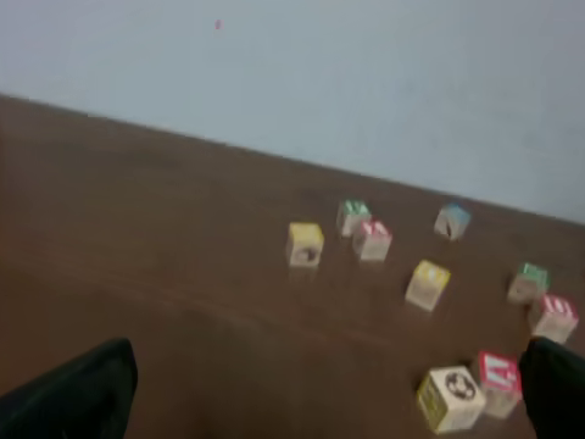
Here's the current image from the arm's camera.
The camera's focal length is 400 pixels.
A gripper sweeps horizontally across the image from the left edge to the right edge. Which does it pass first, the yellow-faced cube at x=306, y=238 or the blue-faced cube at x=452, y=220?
the yellow-faced cube
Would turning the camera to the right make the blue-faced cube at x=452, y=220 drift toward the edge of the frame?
no
